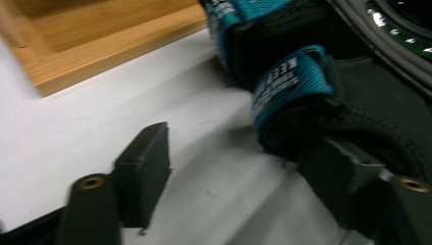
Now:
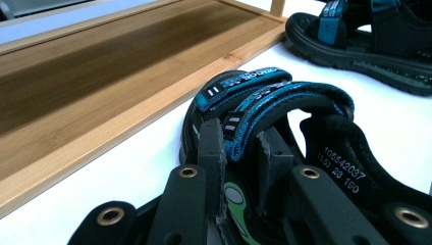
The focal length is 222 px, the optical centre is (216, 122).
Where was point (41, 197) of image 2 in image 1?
[166, 47]
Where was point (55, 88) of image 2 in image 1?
out of view
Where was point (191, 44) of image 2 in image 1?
out of view
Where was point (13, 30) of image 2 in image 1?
out of view
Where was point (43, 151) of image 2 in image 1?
[157, 14]
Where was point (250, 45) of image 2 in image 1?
out of view
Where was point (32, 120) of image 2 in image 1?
out of view
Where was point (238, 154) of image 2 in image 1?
moved
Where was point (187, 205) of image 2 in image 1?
on the gripper
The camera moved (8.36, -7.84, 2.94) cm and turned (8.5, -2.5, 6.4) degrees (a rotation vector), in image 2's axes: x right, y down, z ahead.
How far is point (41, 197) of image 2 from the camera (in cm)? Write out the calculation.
Match in image 1: (166, 47)
Lens distortion: small
With the camera's turn undone = (166, 47) rotated by (-8.5, 2.5, -6.4) degrees = (172, 88)
Shift in x = 172 - 41 = 131 px
Pixels from centre = 172 - 216 = -44 px
Depth = (focal length · move right - pixels from centre · move ahead) / shift = (222 · 8.36 - (-44) · 2.94) / 131 = (1855.92 - (-129.36)) / 131 = 1985.28 / 131 = 15.2 cm
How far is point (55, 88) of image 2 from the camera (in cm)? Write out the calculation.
Match in image 1: out of view, so can't triangulate
Depth by eye ≈ 22.1 cm
